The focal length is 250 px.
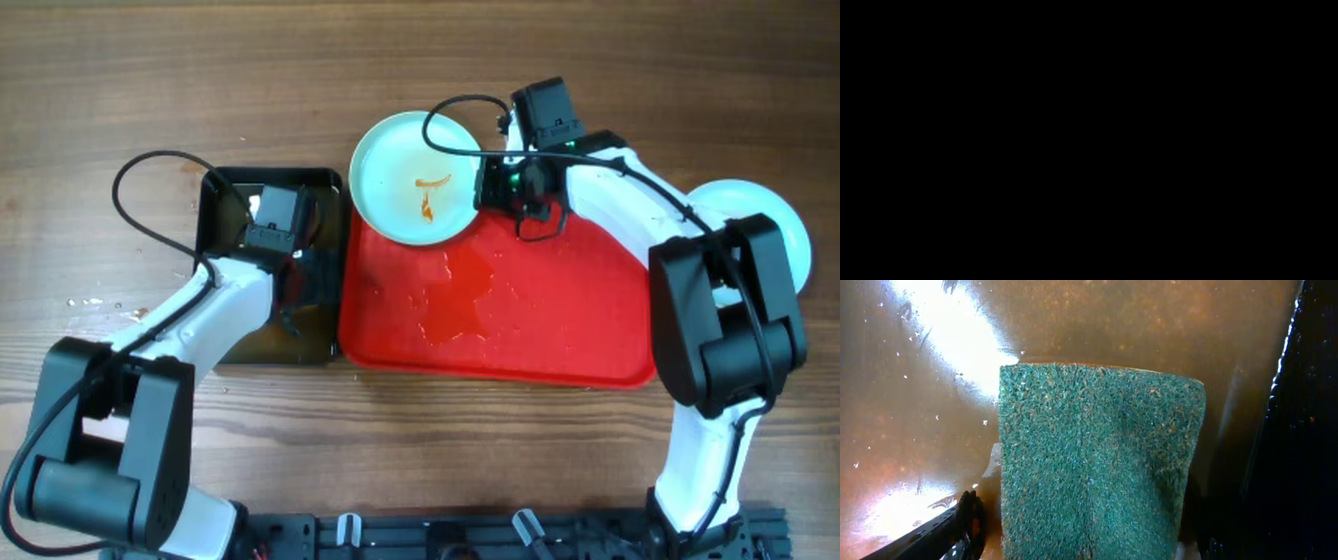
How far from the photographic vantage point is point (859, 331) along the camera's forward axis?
0.090 meters

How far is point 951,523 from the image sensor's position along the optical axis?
7.4cm

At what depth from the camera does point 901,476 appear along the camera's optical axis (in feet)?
0.316

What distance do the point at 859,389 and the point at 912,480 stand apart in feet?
0.127

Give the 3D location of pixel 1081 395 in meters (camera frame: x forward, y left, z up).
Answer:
(0.075, 0.003, 0.007)

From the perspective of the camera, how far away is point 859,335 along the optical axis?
90 mm

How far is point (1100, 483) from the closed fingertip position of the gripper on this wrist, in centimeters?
2.3

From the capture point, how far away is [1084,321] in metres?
0.088

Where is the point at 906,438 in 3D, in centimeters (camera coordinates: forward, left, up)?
(9.4, 6.9, -0.7)

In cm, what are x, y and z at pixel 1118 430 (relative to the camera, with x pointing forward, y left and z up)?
(7.6, -0.9, -0.3)

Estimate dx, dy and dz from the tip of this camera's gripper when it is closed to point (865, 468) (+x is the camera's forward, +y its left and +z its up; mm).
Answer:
(1, 85, 15)

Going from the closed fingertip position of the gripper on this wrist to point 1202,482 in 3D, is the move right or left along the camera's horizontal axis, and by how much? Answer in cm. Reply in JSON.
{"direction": "right", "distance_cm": 4.2}

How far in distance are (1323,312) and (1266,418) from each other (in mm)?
36

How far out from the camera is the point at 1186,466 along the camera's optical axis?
7.7 cm

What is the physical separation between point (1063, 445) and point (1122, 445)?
1.8 centimetres

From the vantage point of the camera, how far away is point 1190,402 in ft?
0.243

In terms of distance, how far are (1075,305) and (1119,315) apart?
0.051 feet

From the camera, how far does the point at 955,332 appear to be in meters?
0.089

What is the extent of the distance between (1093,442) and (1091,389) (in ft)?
0.053

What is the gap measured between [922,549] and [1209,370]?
0.102m

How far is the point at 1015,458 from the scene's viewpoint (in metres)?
0.080
